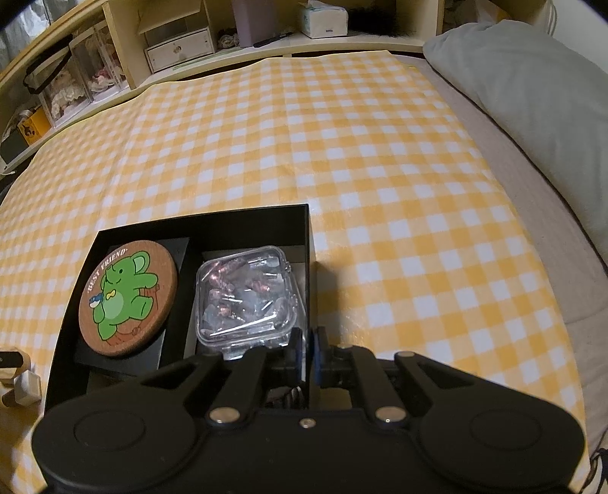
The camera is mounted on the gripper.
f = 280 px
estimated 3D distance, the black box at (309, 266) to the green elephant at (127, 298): 13.3 cm.
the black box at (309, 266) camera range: 16.2 cm.
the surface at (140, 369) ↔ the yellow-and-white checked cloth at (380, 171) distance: 28.5 cm.
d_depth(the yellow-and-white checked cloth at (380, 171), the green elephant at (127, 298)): 11.6 cm.
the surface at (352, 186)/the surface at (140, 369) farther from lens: The surface at (352, 186).
